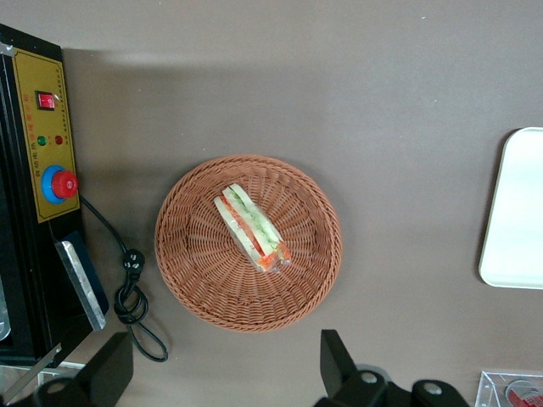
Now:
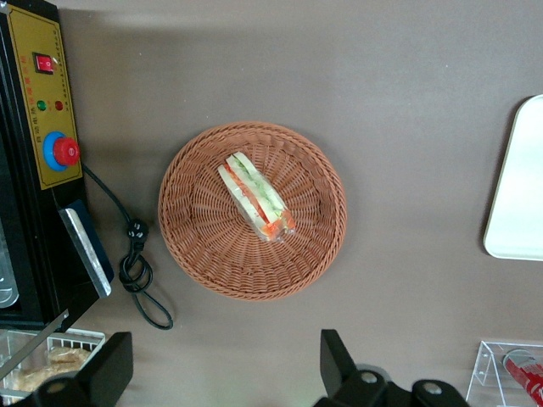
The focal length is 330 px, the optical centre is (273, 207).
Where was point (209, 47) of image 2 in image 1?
[207, 84]
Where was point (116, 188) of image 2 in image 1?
[113, 219]
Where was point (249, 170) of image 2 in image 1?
[245, 201]
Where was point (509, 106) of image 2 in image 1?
[497, 138]
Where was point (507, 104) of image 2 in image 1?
[495, 137]
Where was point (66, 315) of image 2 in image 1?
[59, 350]
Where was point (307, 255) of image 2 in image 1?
[303, 285]
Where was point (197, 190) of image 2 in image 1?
[193, 221]
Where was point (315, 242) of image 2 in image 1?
[311, 272]
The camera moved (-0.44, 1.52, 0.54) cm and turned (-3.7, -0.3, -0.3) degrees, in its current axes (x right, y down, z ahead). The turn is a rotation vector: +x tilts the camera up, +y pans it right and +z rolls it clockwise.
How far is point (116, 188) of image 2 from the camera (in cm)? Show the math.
In image 1: (113, 219)
Lens distortion: small
Corrected for the turn = (113, 219) rotated by (3.7, 0.3, 0.3) degrees = (115, 197)
Shift in y = 197 − 188 = 9 px, too small to triangulate
Depth by eye ≈ 56.8 cm
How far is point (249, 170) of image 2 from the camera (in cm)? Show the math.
In image 1: (245, 201)
Lens distortion: small
Corrected for the turn = (245, 201) rotated by (3.7, 0.3, 0.3) degrees = (247, 179)
Shift in y = 179 − 170 = 9 px, too small to triangulate
Depth by eye ≈ 48.8 cm
